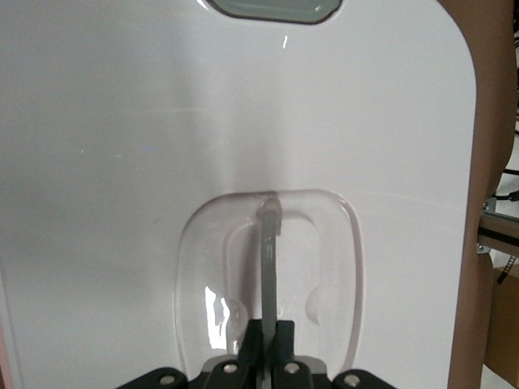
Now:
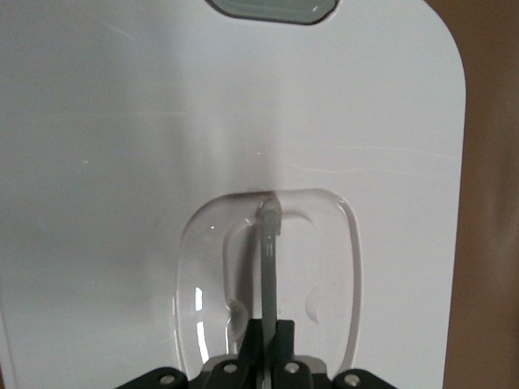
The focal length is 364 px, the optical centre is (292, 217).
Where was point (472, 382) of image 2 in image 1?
out of view
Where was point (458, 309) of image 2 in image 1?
hidden
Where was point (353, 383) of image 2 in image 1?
on the gripper
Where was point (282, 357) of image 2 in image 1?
on the gripper
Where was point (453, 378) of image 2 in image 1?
out of view
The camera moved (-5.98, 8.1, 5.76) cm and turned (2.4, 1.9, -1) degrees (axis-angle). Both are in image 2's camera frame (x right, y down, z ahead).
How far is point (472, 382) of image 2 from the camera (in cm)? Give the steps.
Match in image 1: out of view, so can't triangulate
Depth by eye ≈ 47.8 cm
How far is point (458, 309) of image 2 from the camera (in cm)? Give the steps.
Match in image 1: hidden, so can't triangulate
Depth by eye ≈ 44.3 cm
